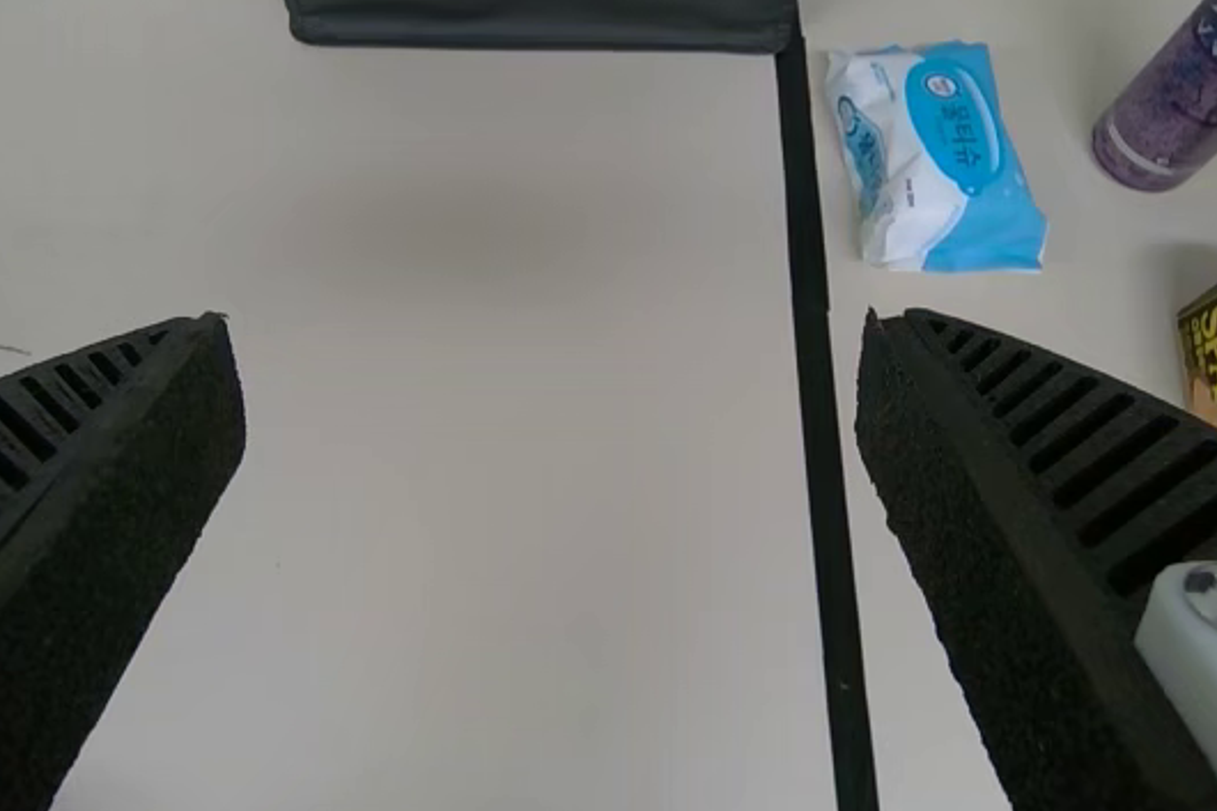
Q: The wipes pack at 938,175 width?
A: Approximately 7.8 cm
